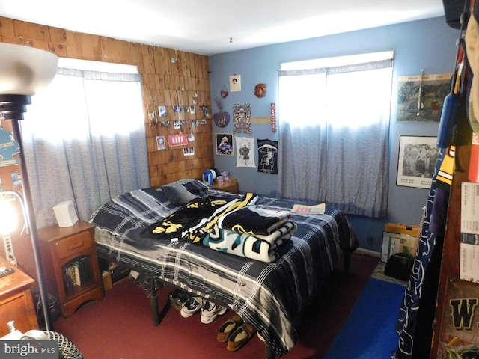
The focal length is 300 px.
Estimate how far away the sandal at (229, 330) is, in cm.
218.0
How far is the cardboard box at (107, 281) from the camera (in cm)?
283.6
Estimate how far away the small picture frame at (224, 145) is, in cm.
412.9
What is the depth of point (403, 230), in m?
3.019
